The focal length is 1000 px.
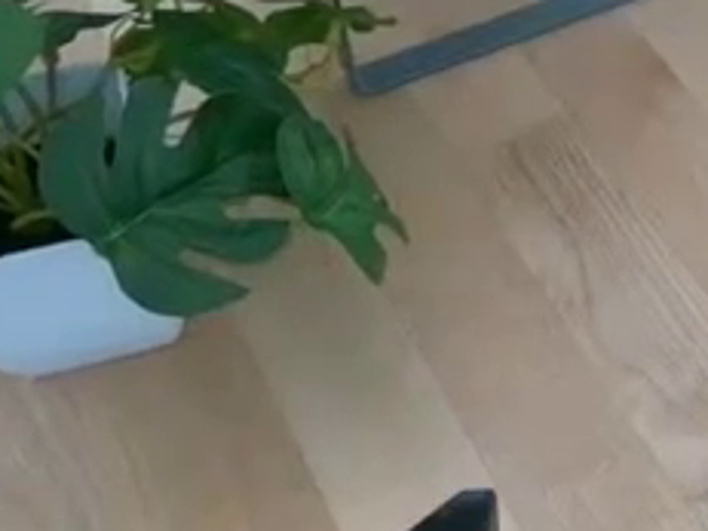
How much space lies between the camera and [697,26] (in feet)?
1.275

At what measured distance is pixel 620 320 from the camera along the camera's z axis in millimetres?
316

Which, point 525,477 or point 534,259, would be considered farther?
point 534,259

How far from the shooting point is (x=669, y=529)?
27.3 cm

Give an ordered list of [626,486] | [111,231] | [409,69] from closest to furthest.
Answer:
[111,231] → [626,486] → [409,69]

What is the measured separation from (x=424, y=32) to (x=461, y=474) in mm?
190

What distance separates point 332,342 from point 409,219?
5.5 cm

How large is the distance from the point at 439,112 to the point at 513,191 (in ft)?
0.156

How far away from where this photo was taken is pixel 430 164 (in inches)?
14.40

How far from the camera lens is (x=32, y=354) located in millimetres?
317

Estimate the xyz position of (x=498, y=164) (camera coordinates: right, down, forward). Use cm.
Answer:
(5.3, -3.7, 36.2)

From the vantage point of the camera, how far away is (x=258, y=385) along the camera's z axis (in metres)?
0.322

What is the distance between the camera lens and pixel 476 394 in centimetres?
30.9

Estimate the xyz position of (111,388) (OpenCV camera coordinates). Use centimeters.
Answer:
(-7.4, 3.9, 32.9)

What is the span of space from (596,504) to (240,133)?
14.3 centimetres

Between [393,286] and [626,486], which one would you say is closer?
[626,486]

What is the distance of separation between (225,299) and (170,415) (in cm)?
9.2

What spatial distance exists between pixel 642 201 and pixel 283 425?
0.146 m

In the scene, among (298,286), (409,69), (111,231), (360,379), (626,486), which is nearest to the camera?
(111,231)

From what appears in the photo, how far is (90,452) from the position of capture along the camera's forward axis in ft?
1.040

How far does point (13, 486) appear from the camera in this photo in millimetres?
314

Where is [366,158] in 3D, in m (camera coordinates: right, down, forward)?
(0.006, -0.039, 0.371)

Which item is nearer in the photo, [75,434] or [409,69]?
[75,434]
